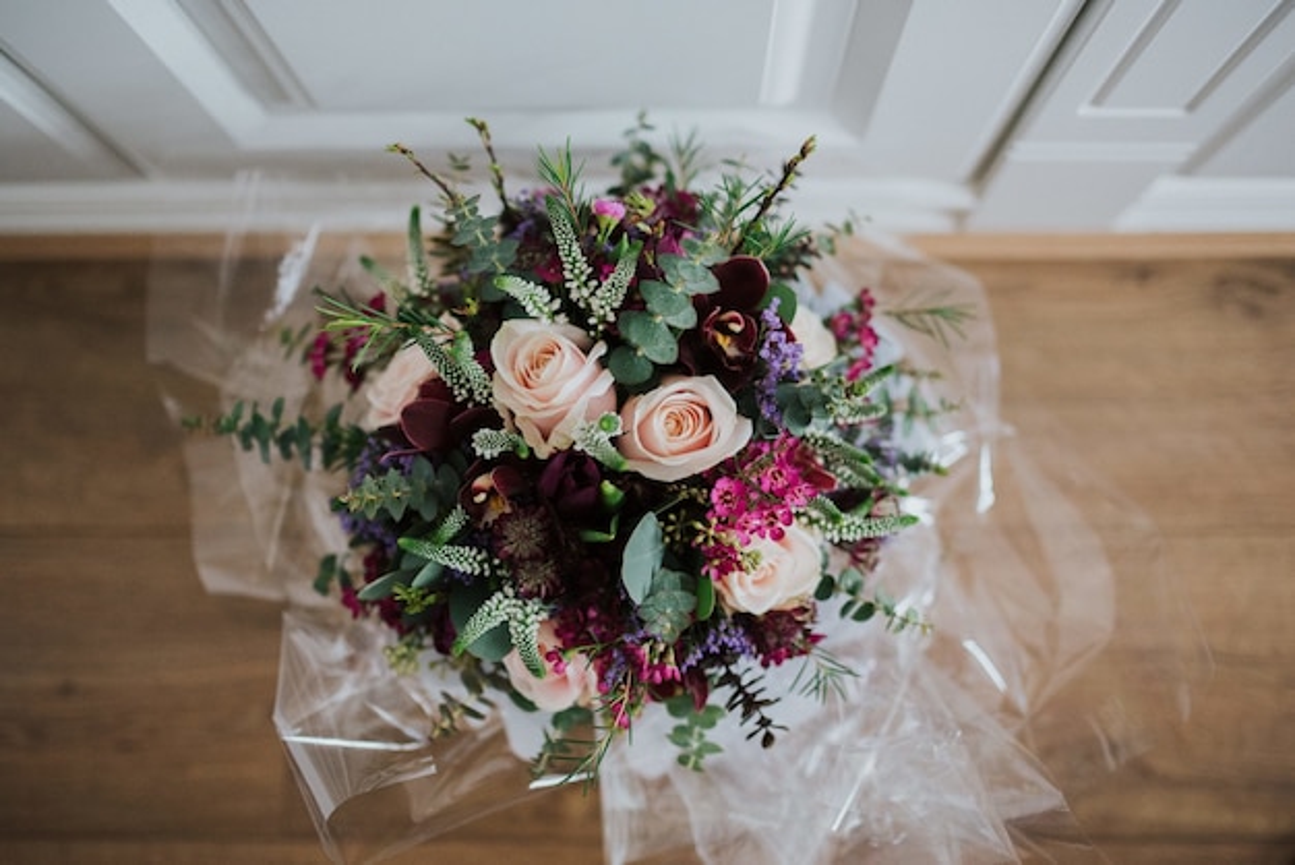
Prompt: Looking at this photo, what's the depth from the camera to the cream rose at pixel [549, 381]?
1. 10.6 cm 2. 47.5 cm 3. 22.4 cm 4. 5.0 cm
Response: 2

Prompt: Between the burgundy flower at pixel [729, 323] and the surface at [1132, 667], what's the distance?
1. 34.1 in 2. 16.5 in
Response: 2

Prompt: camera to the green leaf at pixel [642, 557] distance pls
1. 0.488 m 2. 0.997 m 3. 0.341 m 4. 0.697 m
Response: 1

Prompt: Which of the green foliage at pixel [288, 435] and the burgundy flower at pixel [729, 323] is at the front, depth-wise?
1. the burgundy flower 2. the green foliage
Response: 1

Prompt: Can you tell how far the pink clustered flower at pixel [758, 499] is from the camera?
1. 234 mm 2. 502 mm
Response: 2

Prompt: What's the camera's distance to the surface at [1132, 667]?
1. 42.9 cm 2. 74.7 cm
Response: 2

